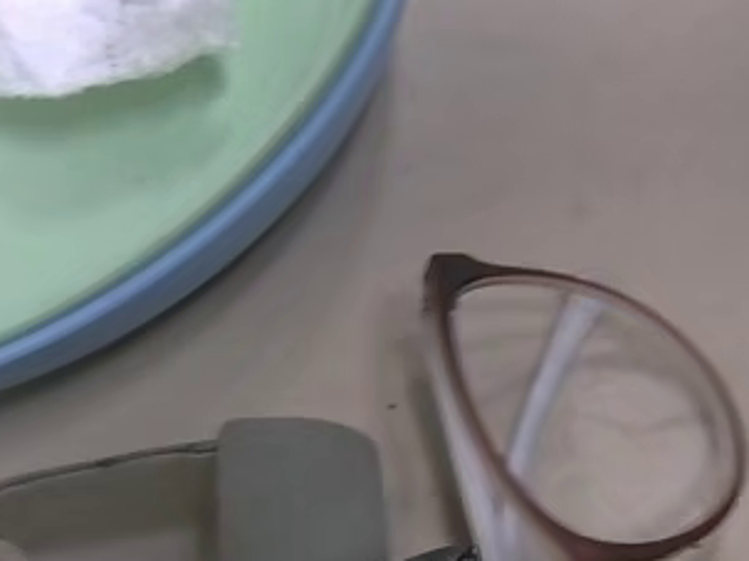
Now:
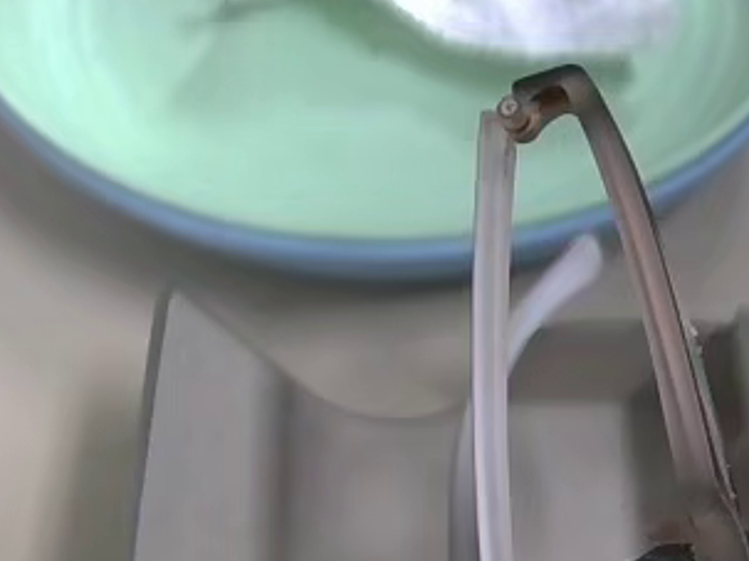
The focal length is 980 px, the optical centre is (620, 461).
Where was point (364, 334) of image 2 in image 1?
out of view
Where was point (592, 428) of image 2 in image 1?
out of view
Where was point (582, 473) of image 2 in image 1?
out of view
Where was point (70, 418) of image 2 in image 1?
out of view
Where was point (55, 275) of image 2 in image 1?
out of view
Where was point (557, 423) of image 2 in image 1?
out of view
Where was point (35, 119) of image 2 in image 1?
out of view
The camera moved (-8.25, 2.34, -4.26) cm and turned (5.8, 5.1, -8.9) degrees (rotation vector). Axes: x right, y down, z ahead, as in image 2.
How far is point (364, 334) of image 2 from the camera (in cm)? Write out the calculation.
Same point in image 1: out of view, so can't triangulate
Estimated depth ~ 18.8 cm
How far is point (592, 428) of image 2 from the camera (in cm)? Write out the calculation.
Same point in image 1: out of view, so can't triangulate
Estimated depth ~ 17.7 cm
